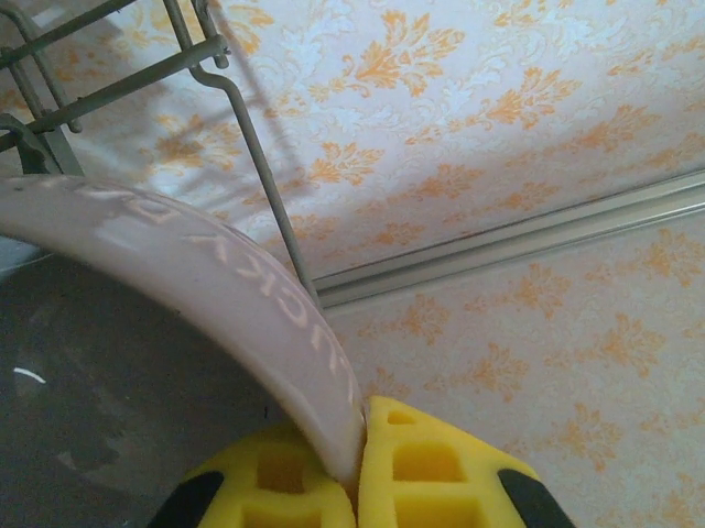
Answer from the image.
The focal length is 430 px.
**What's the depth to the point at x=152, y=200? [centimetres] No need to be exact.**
6 cm

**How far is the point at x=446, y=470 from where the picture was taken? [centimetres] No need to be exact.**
7 cm

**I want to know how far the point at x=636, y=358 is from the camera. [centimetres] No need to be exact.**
40 cm

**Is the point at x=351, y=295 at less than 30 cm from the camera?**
No

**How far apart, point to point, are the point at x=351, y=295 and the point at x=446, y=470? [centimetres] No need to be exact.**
42 cm

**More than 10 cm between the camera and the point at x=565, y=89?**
Yes

